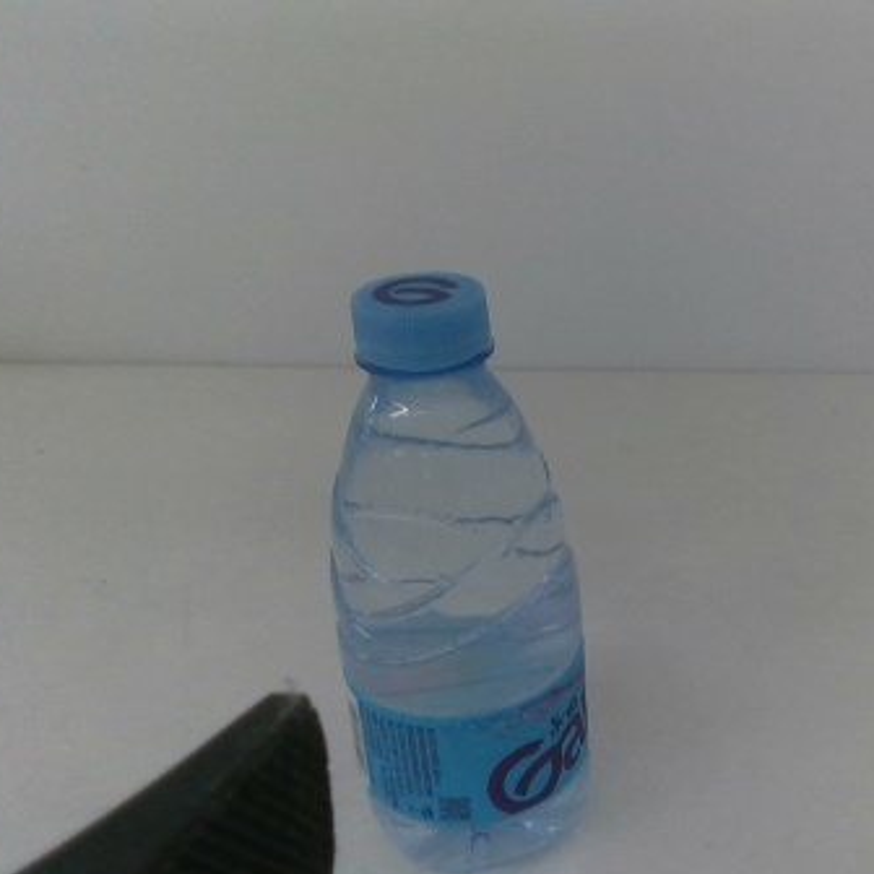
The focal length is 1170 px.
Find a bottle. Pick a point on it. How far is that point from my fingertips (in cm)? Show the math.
Where the fingertips would meet: pixel (682, 791), depth: about 11.9 cm
Bottle: pixel (456, 596), depth: about 28.6 cm
Forward = object depth - fingertip depth = 28.6 - 11.9 = 16.7 cm
Right of the fingertips: about -4.5 cm
Down from the fingertips: about -0.2 cm
Distance = sqrt(forward^2 + right^2 + down^2) = sqrt(16.7^2 + (-4.5)^2 + (-0.2)^2) = 17.3 cm
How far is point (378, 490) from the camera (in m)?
0.279
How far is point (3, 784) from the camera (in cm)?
36.7
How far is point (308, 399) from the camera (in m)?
0.625
